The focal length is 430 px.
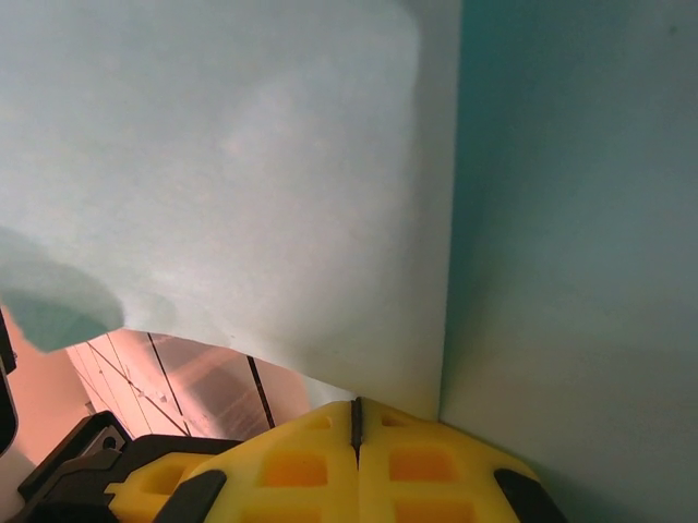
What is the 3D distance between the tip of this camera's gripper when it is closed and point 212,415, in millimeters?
114

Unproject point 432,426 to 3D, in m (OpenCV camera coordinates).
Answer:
(0.015, 0.029, 0.076)

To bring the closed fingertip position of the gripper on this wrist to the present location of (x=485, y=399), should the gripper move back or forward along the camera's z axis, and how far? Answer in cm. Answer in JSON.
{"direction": "back", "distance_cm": 2.4}

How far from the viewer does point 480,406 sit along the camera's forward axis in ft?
0.23

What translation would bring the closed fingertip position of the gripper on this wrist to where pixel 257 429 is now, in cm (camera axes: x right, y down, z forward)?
(-3.4, 2.3, 5.8)

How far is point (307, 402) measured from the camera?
115mm

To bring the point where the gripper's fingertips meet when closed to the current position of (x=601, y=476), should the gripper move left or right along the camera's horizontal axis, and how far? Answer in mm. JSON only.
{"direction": "right", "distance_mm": 33}

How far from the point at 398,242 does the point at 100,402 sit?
53.5 cm

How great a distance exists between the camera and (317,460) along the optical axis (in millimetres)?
70

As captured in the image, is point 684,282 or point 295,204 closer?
point 684,282

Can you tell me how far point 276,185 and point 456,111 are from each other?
4.0 centimetres

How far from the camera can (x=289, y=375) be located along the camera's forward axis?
0.12 m

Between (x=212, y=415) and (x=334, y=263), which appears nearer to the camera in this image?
(x=334, y=263)

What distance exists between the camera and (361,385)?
95 mm

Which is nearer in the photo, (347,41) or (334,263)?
(347,41)

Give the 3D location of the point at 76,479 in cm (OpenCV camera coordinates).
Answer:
(-7.8, 6.1, 12.2)

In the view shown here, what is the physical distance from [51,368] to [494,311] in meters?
0.73

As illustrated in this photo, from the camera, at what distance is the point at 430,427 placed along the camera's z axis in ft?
0.25

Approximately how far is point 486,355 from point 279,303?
53 millimetres

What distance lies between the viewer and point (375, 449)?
2.71 inches

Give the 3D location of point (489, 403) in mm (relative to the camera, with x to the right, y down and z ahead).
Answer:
(23, 22, 69)

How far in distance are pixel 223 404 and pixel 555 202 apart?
0.501ft

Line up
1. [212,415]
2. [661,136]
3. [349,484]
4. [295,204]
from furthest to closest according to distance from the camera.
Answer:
[212,415] → [295,204] → [349,484] → [661,136]

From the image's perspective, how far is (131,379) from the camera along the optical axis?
11.34 inches

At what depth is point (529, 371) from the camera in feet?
0.20

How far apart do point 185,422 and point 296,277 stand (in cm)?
16.8

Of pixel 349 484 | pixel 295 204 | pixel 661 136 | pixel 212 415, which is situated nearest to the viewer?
pixel 661 136
